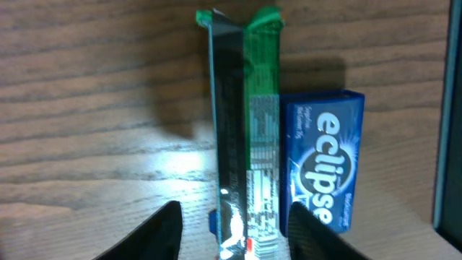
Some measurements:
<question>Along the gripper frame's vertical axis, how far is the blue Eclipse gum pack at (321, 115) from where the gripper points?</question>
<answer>32 mm up.</answer>
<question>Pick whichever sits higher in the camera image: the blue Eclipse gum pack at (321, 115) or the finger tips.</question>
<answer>The blue Eclipse gum pack at (321, 115).</answer>
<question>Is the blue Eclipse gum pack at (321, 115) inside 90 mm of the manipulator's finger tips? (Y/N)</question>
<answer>Y.</answer>
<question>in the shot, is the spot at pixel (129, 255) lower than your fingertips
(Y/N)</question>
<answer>Y.</answer>
